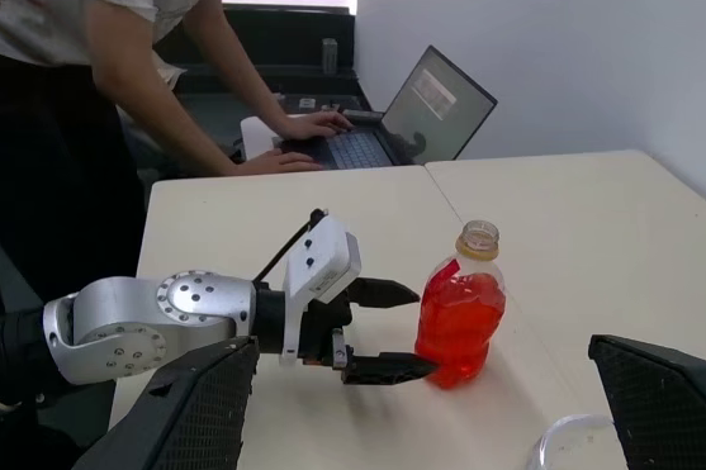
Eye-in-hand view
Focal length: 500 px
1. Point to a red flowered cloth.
I don't see the red flowered cloth anywhere in the frame.
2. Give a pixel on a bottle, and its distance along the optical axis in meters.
column 463, row 316, 0.39 metres
